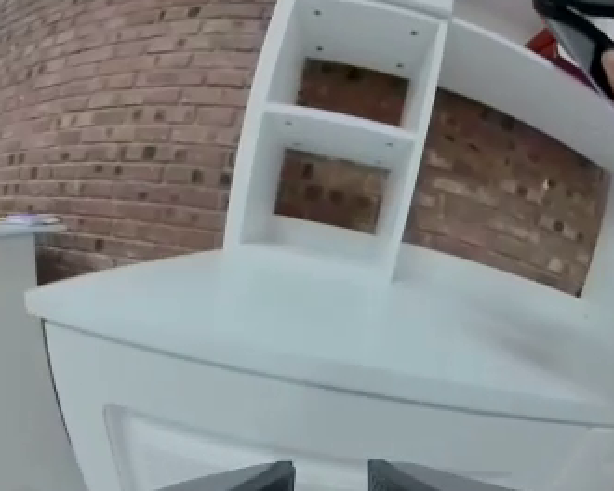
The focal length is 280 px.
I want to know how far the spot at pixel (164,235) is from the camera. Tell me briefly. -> Approximately 0.823 meters.
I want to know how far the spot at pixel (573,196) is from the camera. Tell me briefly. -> Approximately 0.699 meters.
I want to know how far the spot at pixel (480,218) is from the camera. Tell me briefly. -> Approximately 0.736 meters.
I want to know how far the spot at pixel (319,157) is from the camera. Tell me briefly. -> Approximately 0.775 meters.
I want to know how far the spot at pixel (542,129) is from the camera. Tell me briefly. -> Approximately 0.646 meters.
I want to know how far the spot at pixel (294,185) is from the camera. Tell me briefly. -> Approximately 0.783 meters.
